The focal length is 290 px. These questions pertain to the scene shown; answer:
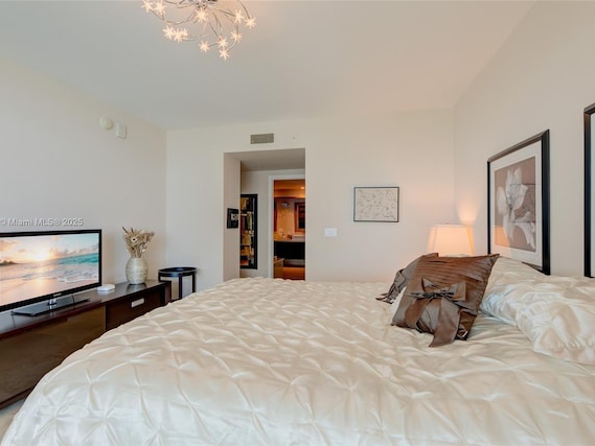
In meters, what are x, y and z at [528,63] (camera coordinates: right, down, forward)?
(1.43, -1.00, 1.88)

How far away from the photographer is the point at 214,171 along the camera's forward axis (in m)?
3.97

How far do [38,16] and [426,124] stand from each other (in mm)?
3552

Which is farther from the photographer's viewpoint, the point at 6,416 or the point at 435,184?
the point at 435,184

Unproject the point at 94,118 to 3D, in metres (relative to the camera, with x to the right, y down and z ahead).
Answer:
(-2.18, -1.12, 2.99)

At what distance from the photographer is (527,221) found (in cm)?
188

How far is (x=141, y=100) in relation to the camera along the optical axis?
307 cm

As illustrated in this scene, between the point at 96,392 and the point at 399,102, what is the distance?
3459 mm

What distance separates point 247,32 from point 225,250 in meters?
2.76

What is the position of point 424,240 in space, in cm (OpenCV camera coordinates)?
(146, 21, 344)

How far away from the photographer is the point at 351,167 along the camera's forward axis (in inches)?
141

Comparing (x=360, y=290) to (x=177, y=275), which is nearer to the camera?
(x=360, y=290)

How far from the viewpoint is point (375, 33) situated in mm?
2036

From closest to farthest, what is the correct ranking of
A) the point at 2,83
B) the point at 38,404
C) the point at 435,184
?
the point at 38,404 → the point at 2,83 → the point at 435,184

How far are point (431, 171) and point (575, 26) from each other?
1992 mm

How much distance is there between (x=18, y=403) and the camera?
1.91m

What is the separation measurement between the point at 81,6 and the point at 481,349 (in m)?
2.74

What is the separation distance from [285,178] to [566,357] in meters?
4.76

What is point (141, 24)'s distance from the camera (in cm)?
187

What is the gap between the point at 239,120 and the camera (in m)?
3.73

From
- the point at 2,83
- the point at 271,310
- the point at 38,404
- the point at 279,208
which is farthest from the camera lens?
the point at 279,208

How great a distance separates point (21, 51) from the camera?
2.13m

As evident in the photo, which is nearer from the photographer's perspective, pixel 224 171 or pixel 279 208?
pixel 224 171
